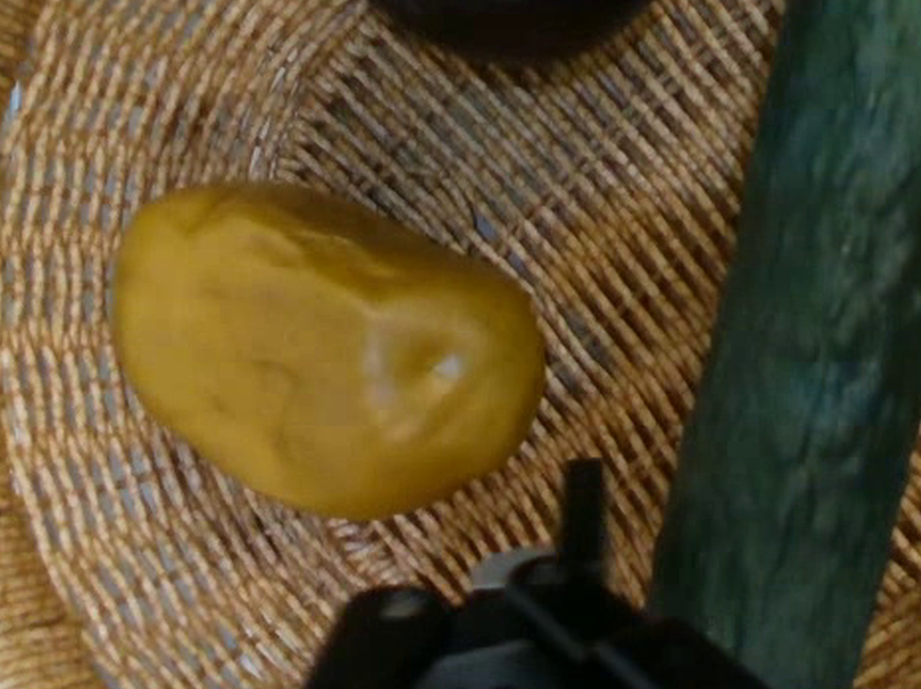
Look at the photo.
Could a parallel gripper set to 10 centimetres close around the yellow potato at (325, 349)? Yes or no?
Yes.
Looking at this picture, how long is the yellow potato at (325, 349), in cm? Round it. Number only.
9
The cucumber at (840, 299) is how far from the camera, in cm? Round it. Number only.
20
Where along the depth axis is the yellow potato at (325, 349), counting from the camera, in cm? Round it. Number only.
23
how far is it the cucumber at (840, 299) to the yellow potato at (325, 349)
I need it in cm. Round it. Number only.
10
